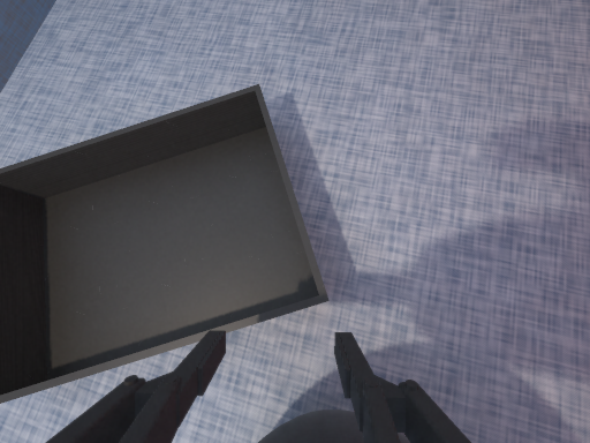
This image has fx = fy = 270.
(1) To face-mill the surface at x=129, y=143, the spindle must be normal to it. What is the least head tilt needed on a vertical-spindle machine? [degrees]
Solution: About 90 deg
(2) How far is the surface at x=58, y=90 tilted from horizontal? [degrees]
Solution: About 0 deg
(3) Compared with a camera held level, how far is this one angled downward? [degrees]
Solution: About 74 deg
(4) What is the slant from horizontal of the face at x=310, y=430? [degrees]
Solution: About 84 deg
